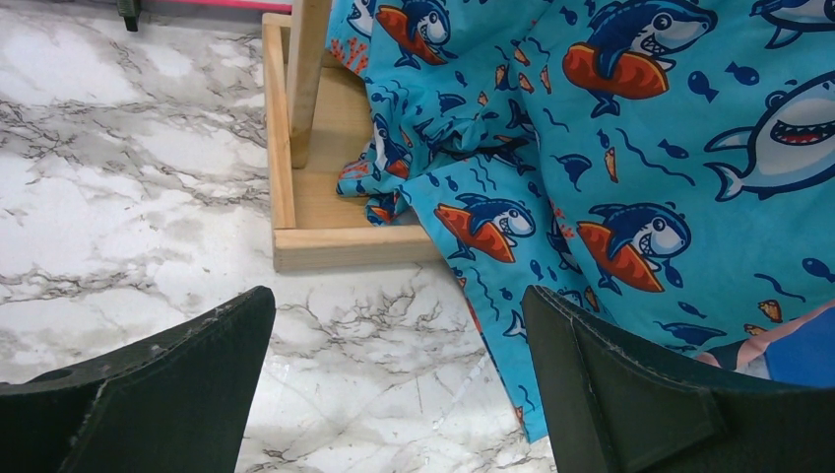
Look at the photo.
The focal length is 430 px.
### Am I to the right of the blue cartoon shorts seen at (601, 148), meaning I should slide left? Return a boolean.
false

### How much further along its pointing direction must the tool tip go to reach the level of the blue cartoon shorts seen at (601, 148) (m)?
about 0.158 metres

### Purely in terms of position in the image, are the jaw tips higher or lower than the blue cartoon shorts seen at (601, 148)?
lower

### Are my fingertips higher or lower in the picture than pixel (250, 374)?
higher

